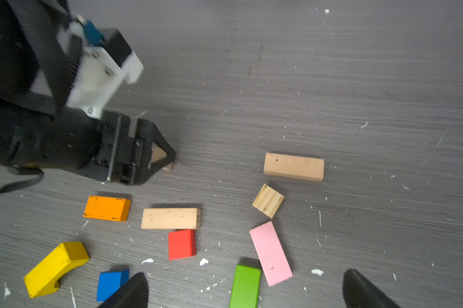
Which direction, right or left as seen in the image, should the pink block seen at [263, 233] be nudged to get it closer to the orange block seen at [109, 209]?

left

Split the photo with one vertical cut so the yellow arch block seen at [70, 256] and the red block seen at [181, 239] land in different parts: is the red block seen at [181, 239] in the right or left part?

right

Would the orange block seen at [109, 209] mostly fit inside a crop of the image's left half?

yes

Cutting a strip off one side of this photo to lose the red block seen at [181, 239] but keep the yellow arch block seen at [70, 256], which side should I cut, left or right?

right

